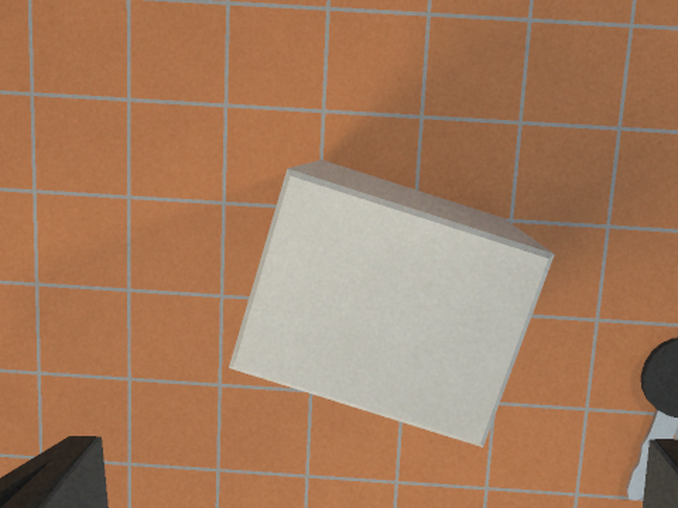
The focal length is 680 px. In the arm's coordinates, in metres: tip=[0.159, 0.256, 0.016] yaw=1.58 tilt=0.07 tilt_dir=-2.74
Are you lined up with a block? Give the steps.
Block: at (390, 301)
Where the gripper would land: (383, 346)
Gap right in the picture ≈ 0.002 m
Gap up in the picture ≈ 0.011 m
Picture right, in the arm's axes = (cos(yaw), sin(yaw)) = (cos(1.58), sin(1.58)) = (-0.009, 1.000)
Picture up, in the arm's axes = (-sin(yaw), cos(yaw)) = (-1.000, -0.009)
Move = gap right × picture right + gap up × picture up = 0.002 × (-0.009, 1.000) + 0.011 × (-1.000, -0.009) = (-0.011, 0.002) m
Target = tip + move = (0.159, 0.256) + (-0.011, 0.002) = (0.148, 0.258) m
Distance to move = √((-0.011)² + 0.002²) = 0.011 m
Lined up (within 0.02 m)? 0.011 < 0.02, so yes
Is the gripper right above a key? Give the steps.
Key: at (677, 394)
Where the gripper would land: (383, 346)
Gap right in the picture ≈ 0.096 m
Gap up in the picture ≈ -0.036 m
Picture right, in the arm's axes = (cos(yaw), sin(yaw)) = (cos(1.58), sin(1.58)) = (-0.009, 1.000)
Picture up, in the arm's axes = (-sin(yaw), cos(yaw)) = (-1.000, -0.009)
Move = gap right × picture right + gap up × picture up = 0.096 × (-0.009, 1.000) + (-0.036) × (-1.000, -0.009) = (0.035, 0.096) m
Target = tip + move = (0.159, 0.256) + (0.035, 0.096) = (0.194, 0.352) m
Distance to move = √(0.035² + 0.096²) = 0.102 m
Lined up (within 0.02 m)? 0.102 ≥ 0.02, so no
